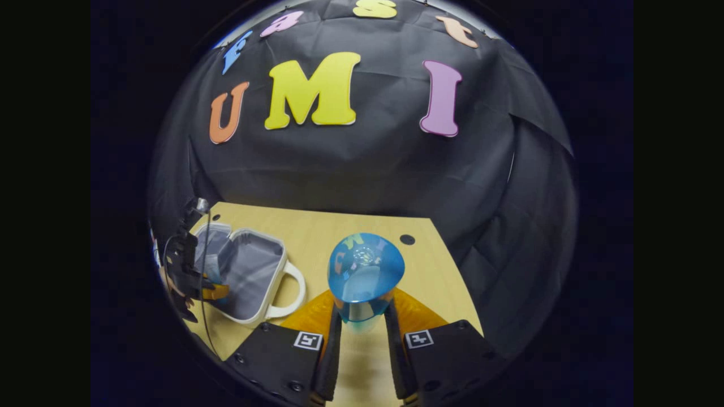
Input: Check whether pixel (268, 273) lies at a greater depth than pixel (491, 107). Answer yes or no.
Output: no
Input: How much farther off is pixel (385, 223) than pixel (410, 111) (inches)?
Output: 7.2
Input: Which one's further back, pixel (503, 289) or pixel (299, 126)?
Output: pixel (503, 289)
